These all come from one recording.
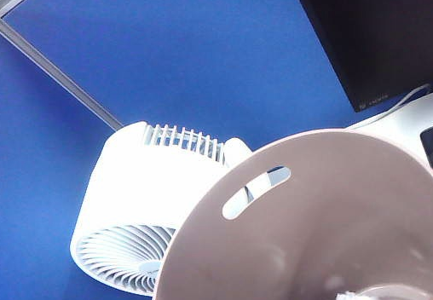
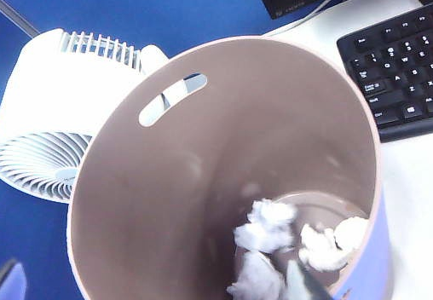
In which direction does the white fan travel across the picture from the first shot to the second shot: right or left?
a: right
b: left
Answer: b: left
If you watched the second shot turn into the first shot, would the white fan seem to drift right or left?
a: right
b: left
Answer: a: right
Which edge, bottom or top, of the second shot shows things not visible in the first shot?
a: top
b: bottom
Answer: b: bottom
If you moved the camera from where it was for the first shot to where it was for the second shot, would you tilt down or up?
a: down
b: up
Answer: a: down
